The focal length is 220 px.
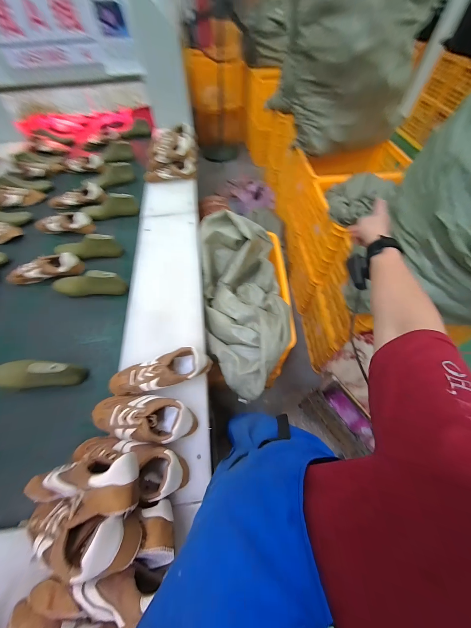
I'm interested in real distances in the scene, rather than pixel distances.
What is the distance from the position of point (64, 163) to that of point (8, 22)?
0.611 meters

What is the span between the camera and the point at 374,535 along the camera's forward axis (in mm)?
148

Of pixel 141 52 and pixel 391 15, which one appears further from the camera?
pixel 141 52

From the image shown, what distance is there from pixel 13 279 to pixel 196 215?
74.6cm

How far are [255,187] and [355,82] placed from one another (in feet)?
3.990

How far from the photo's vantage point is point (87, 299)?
84.6cm

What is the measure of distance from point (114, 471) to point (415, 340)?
489mm

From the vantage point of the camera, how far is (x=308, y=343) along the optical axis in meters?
1.432

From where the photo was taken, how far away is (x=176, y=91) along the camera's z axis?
1.415 m

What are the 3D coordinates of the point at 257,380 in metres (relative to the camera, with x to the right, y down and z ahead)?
(0.068, 0.204, 0.679)

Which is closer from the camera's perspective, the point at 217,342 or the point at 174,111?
the point at 217,342

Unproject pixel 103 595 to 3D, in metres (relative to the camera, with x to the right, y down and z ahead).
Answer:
(-0.204, 0.434, 0.339)

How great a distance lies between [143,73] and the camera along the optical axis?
1313 mm

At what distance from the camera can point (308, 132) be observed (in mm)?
1307

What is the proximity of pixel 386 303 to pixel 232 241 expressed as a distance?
2.187 feet

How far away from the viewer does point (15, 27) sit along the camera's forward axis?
1137mm

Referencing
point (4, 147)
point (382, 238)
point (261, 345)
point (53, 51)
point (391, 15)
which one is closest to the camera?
point (382, 238)

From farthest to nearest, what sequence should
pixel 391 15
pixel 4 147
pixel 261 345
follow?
pixel 4 147, pixel 391 15, pixel 261 345

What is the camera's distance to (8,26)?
1.118 meters

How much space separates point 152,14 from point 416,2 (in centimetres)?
123.2

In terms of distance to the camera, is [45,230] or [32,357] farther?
[45,230]

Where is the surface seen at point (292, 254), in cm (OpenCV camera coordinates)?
(44.6, -46.0, 171.1)

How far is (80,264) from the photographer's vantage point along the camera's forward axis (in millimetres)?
896
